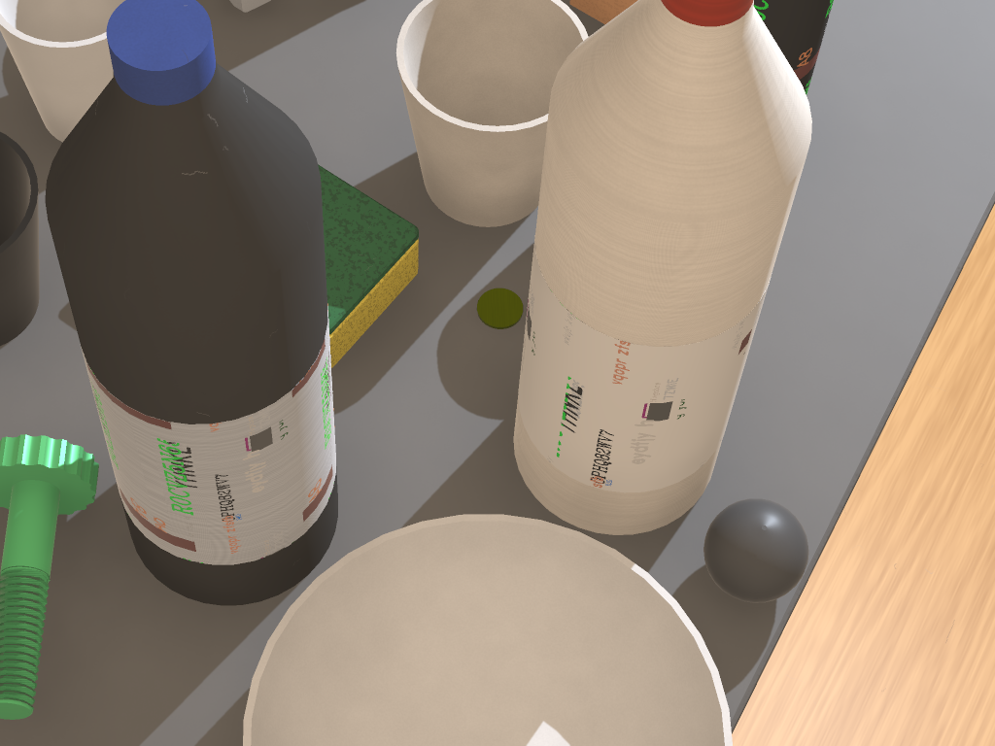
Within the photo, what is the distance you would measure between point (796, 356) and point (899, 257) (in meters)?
0.075

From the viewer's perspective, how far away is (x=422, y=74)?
2.941 feet

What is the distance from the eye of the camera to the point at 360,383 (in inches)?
34.61

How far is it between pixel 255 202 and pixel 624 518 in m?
0.275

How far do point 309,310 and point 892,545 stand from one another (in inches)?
49.82

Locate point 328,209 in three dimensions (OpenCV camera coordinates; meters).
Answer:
(-0.074, -0.072, 0.882)

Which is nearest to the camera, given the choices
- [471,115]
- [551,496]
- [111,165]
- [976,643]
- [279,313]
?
[111,165]

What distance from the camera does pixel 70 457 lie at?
80.9 cm

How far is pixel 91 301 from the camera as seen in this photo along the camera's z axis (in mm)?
640

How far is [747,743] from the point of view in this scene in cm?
174.8

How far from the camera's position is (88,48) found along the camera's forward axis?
860mm

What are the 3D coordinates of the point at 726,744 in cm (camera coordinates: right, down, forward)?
(8.6, 14.0, 75.7)

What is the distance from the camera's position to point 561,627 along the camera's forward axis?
811 millimetres

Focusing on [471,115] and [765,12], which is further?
[471,115]

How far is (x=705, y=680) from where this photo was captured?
77.4 cm

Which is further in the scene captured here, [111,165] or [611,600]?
[611,600]

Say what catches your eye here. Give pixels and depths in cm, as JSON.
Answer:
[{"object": "ball", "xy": [756, 550], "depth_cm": 80.2}, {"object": "coin", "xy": [499, 308], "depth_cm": 89.9}]

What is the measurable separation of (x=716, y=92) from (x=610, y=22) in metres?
0.052
